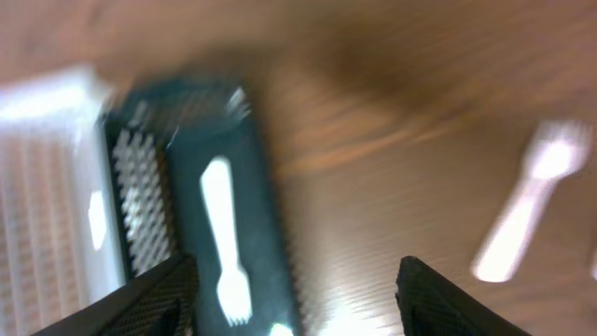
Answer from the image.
lateral offset of the white plastic fork @ <561, 145> from the gripper fingers, in millimeters? Digits only. Positive means right. 242
How far must the end effector move forward until its tips are level with the white plastic fork @ <561, 145>, in millimeters? Digits only. 188
